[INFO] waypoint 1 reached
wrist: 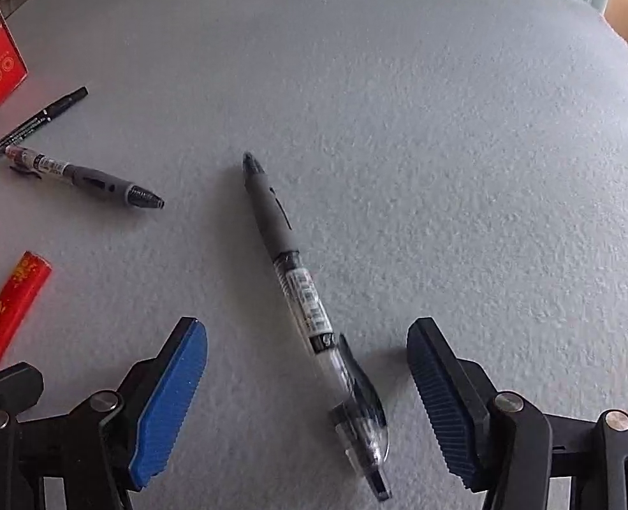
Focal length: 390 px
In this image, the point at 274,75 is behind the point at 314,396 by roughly 8.5 cm.
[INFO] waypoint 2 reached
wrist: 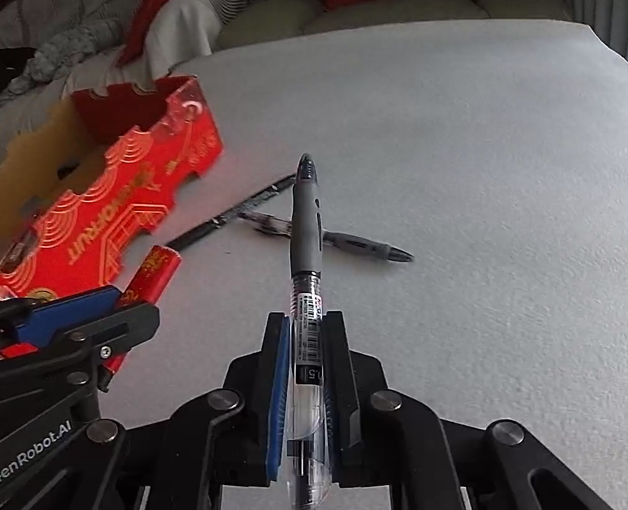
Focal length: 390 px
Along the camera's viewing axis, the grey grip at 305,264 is 13.5 cm out.
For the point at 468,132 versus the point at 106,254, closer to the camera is the point at 106,254.
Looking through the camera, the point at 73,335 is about 12.5 cm away.
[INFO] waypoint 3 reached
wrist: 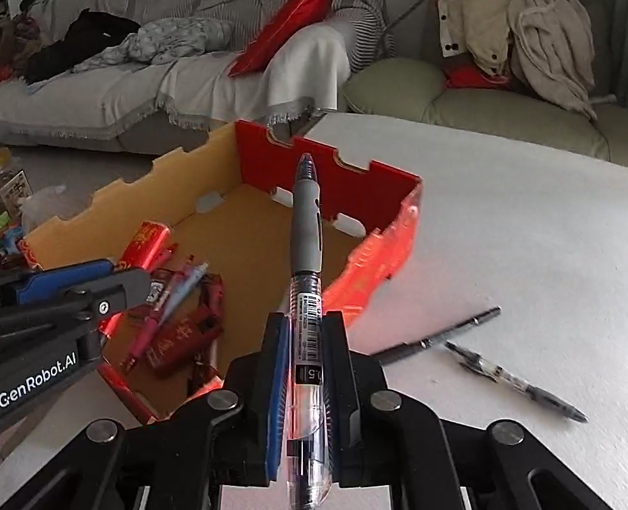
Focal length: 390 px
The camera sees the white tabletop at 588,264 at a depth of 36.3 cm.
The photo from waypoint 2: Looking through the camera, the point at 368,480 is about 7.3 cm away.
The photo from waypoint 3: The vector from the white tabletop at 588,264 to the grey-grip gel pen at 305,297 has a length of 38.8 cm.
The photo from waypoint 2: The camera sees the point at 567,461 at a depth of 14.8 cm.
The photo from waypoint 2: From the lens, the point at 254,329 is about 24.4 cm away.
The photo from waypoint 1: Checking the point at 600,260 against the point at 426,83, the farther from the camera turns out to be the point at 426,83.
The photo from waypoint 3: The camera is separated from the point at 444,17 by 113.7 cm.
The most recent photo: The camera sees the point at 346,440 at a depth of 7.7 cm.
